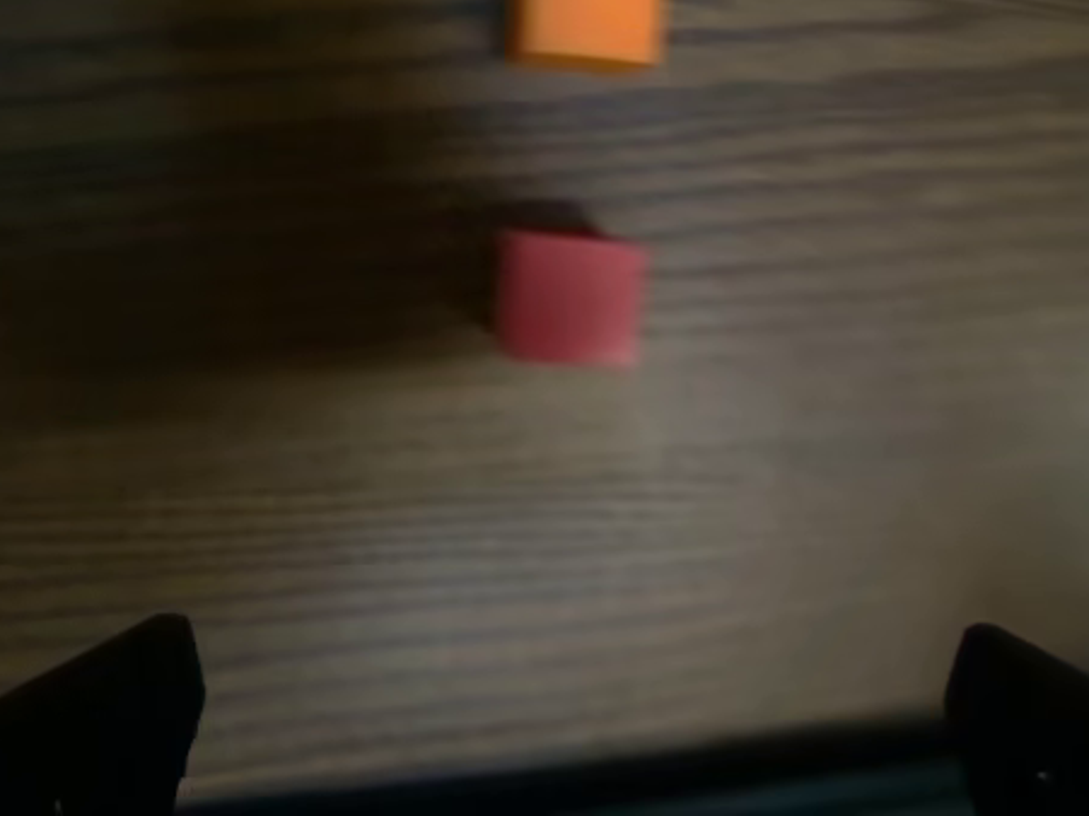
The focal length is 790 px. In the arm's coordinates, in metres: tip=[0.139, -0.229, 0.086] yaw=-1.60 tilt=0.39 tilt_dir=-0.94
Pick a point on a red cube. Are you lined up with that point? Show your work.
Red cube: pixel (571, 298)
Going straight down, the gripper lands at: (464, 441)
Gap right in the image ≈ 0.020 m
Gap up in the image ≈ 0.037 m
Image right, in the arm's axes = (cos(yaw), sin(yaw)) = (cos(-1.60), sin(-1.60)) = (-0.029, -1.000)
Image up, in the arm's axes = (-sin(yaw), cos(yaw)) = (1.000, -0.029)
Move = gap right × image right + gap up × image up = 0.020 × (-0.029, -1.000) + 0.037 × (1.000, -0.029) = (0.036, -0.021) m
Goal = tip + move = (0.139, -0.229) + (0.036, -0.021) = (0.175, -0.250) m
Distance to move = √(0.036² + (-0.021)²) = 0.042 m
Lined up (within 0.02 m)? 0.042 ≥ 0.02, so no
